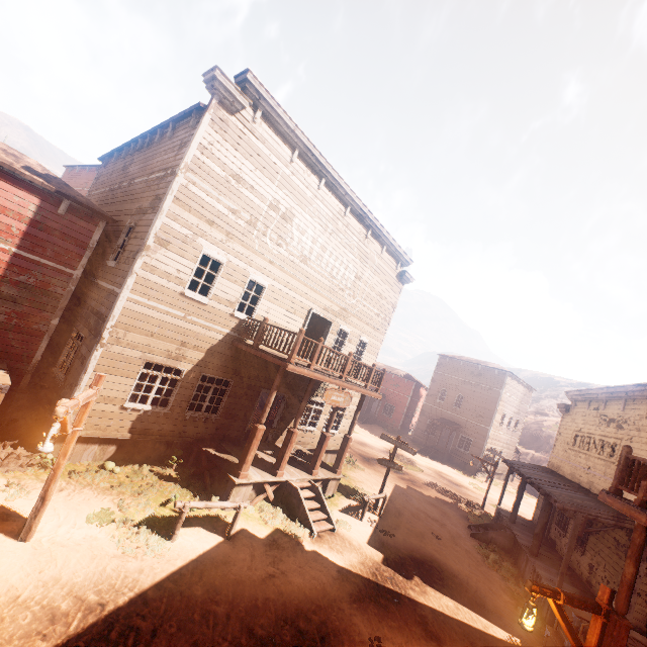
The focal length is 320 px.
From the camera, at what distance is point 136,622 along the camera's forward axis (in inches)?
217

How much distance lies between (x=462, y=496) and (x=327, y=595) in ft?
61.1

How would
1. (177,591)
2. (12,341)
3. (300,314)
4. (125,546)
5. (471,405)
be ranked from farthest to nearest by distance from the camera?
(471,405)
(300,314)
(12,341)
(125,546)
(177,591)

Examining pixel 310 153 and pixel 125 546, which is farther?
pixel 310 153

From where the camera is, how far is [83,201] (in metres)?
10.4

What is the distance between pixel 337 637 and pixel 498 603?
23.4ft

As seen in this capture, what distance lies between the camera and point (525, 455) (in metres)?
46.3

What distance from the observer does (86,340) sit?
31.9 ft

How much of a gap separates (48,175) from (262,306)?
7958mm

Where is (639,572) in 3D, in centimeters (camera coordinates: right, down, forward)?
(983, 775, 1006)

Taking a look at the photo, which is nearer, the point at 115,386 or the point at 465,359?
the point at 115,386

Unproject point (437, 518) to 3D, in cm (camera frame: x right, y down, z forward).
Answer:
(578, 990, 1645)

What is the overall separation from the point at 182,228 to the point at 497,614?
605 inches

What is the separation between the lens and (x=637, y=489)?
6.59 meters

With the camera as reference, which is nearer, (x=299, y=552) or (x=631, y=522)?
(x=299, y=552)

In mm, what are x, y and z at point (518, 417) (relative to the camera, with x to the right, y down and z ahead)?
(21976, 10560, 36531)

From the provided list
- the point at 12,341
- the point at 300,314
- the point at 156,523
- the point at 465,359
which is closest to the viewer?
the point at 156,523

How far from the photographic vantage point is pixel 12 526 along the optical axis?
6.44m

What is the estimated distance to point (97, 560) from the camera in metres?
6.42

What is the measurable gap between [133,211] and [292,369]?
7.70 meters

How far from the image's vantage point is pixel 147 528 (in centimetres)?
782

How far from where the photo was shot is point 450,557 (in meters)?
12.5

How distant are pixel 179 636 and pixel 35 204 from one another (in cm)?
1152
